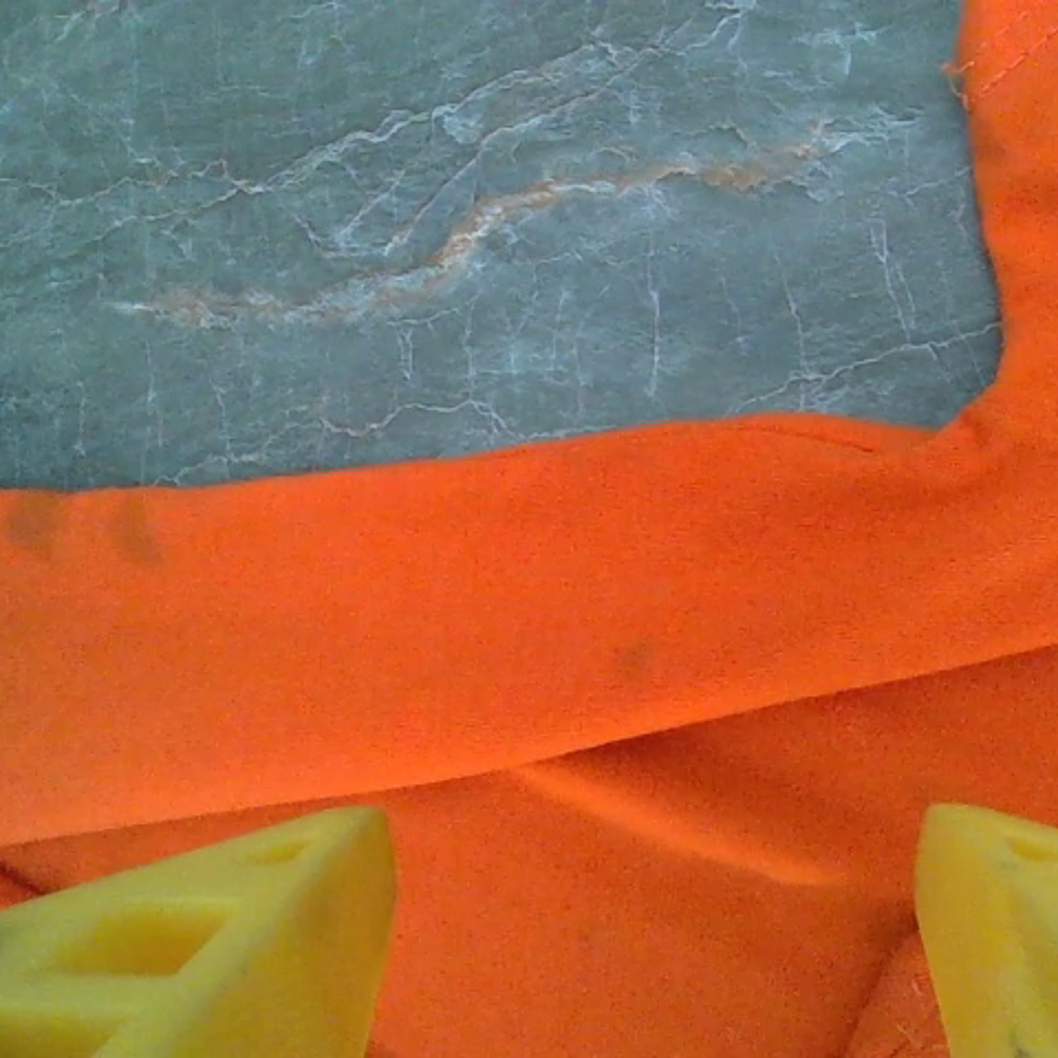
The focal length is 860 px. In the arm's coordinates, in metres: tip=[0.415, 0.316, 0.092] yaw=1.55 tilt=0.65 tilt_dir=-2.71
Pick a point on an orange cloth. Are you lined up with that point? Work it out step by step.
Orange cloth: at (653, 684)
Spot straight below the gripper: (762, 763)
Offset right in the picture ~ -0.019 m
Offset up in the picture ~ 0.014 m
Picture right, in the arm's axes = (cos(yaw), sin(yaw)) = (cos(1.55), sin(1.55)) = (0.021, 1.000)
Picture up, in the arm's axes = (-sin(yaw), cos(yaw)) = (-1.000, 0.021)
Move = offset right * picture right + offset up * picture up = -0.019 * (0.021, 1.000) + 0.014 * (-1.000, 0.021) = (-0.014, -0.019) m
Goal = tip + move = (0.415, 0.316) + (-0.014, -0.019) = (0.401, 0.297) m
Length of the move = sqrt((-0.014)**2 + (-0.019)**2) = 0.024 m
Lined up (within 0.02 m)? 0.024 >= 0.02, so no
